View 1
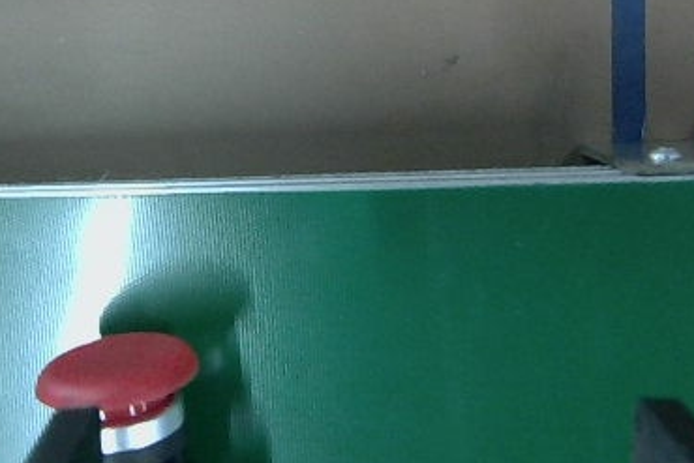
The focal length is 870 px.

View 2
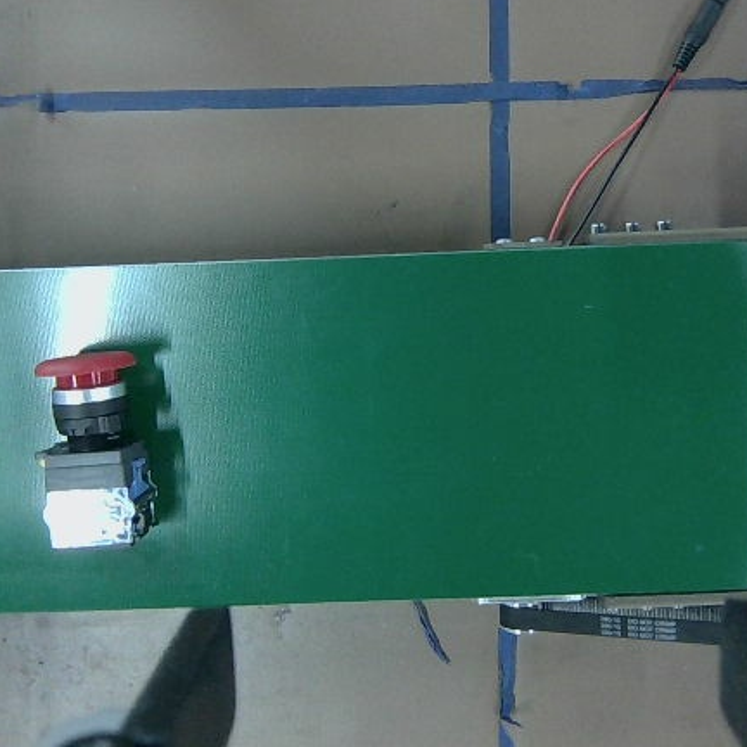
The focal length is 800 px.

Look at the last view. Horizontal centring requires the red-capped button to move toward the right.
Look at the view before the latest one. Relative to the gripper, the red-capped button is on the left.
